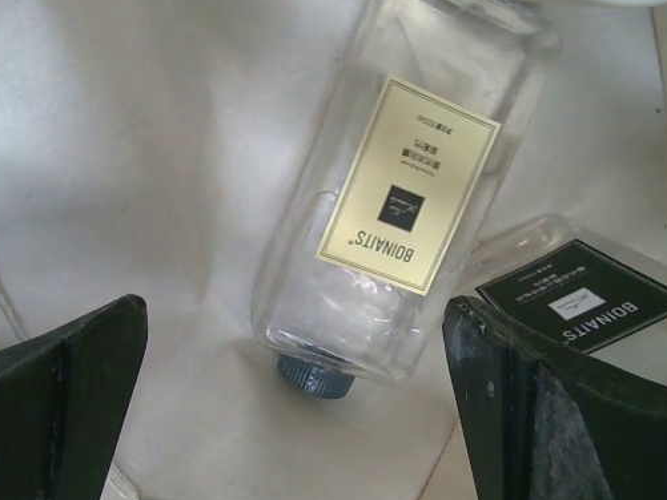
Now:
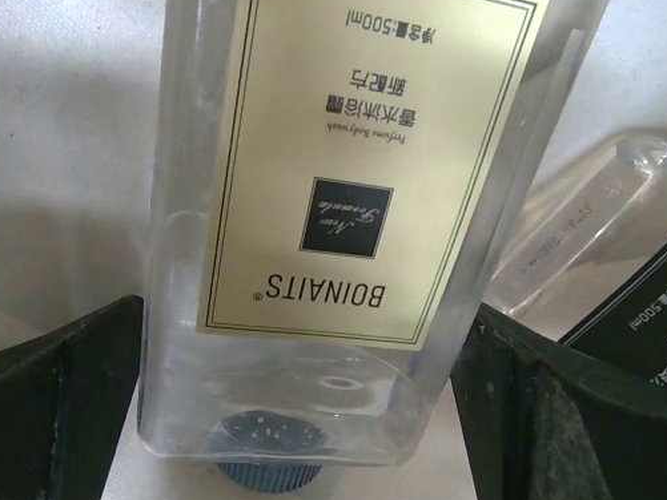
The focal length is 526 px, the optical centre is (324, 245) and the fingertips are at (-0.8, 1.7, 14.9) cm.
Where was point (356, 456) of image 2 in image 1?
[375, 369]
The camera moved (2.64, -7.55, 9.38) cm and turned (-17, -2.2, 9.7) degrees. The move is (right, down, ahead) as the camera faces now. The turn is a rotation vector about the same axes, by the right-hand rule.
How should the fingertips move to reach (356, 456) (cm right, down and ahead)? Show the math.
Match in image 1: (375, 369)
Lens distortion: small
With the camera's turn undone = (375, 369) rotated by (17, 2.2, -9.7) degrees = (401, 200)
Parallax in y = 200 - 456 = -256 px
Pixels from centre = 200 - 245 = -45 px
Depth = (focal length * move down - pixels from centre * move ahead) / parallax = (526 * (-7.55) - (-45) * 9.38) / (-256) = (-3971.3 - (-422.1)) / (-256) = -3549.2 / (-256) = 13.9 cm
Right of the camera = (x - centre x) * depth / focal length = (356 - 324) * 13.9 / 526 = 0.8 cm
Down from the camera = (y - centre y) * depth / focal length = (456 - 245) * 13.9 / 526 = 5.6 cm
Offset = (right, down, depth) - fingertips = (0.8, 5.6, 13.9) - (-0.8, 1.7, 14.9) = (1.6, 3.9, -1.0) cm
Would the fingertips close on that exact spot? maybe
